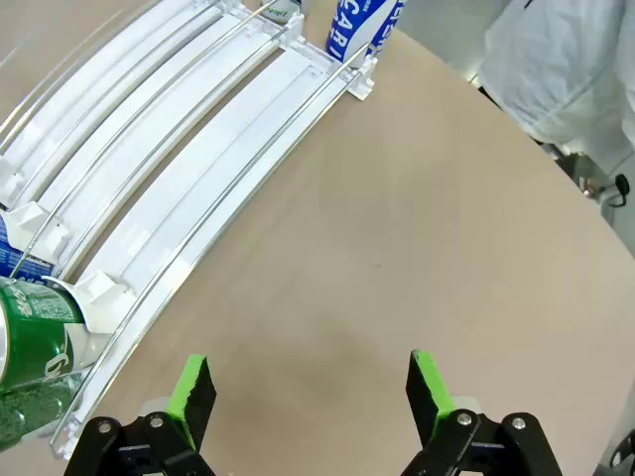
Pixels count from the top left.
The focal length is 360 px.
How much distance separates the camera from the rack at <198, 169>?
A) 9.7 cm
B) 40.9 cm
C) 15.6 cm
D) 25.3 cm
=> D
Please tell me the depth of the green can at <31, 347> as seen from the camera.
A) 11.2 cm
B) 6.7 cm
=> A
Would you say the Pocari can at <357, 24> lies more than 10 cm from where the camera is?
A) No
B) Yes
=> B
At what distance from the camera does the spot at <122, 193> appear?
A) 87.9 cm
B) 24.0 cm
C) 168.1 cm
D) 46.0 cm
=> B
